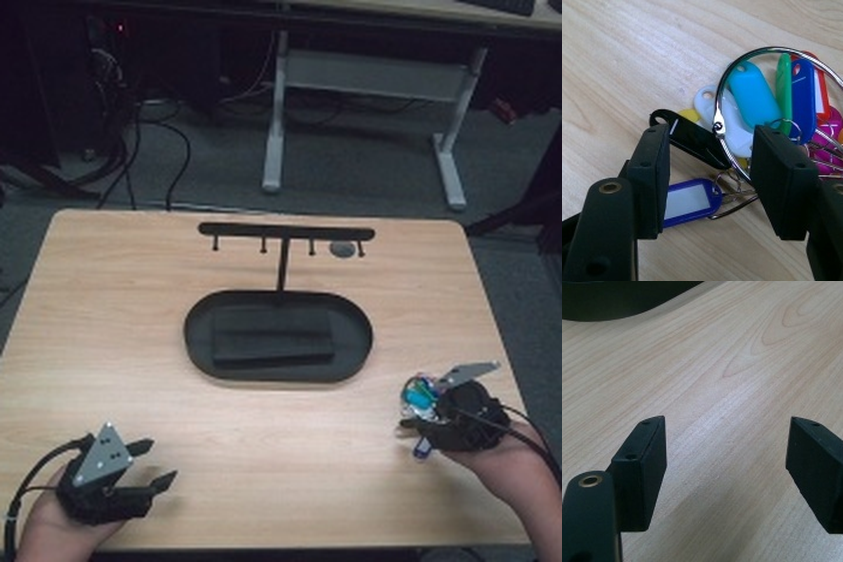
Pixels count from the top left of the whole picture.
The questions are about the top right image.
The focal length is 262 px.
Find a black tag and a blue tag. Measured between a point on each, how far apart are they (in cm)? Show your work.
Black tag: at (692, 137), depth ≈ 13.2 cm
Blue tag: at (688, 201), depth ≈ 12.9 cm
Gap in the image plane ≈ 3.2 cm
Depth gap = 13.2 - 12.9 = 0.3 cm
Distance = √(gap in the image plane² + depth gap²) = √(3.2² + 0.3²) = 3.2 cm
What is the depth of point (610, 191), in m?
0.07
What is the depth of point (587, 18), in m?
0.15
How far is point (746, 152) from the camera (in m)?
0.13
